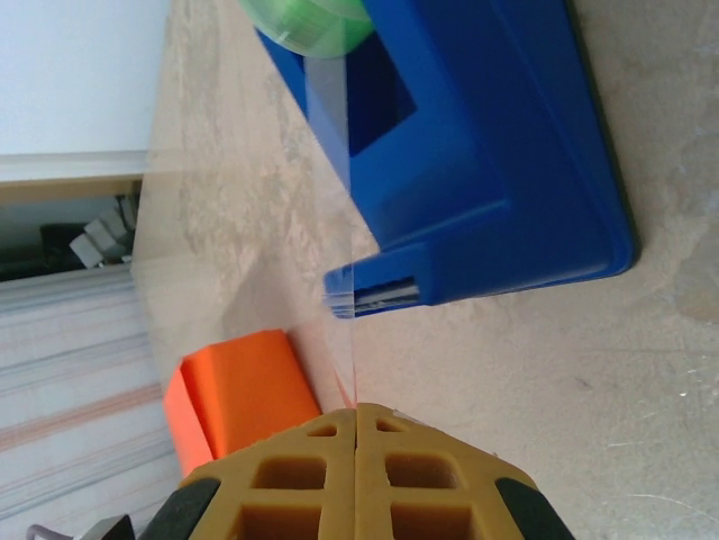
* **camera range to the green roll at (309, 23):** 103 millimeters.
* **camera-to-cutter at (376, 290) distance:** 103 millimeters.
* **the surface at (182, 254) depth from viewpoint:** 519 millimeters.
* **the surface at (449, 169) distance to camera:** 102 millimeters.
* **viewer distance to the surface at (228, 63):** 314 millimeters.
* **the surface at (105, 248) observed depth:** 2909 millimeters.
* **closer to camera (the surface at (53, 419) vs the surface at (627, 332)):** The surface at (627, 332).
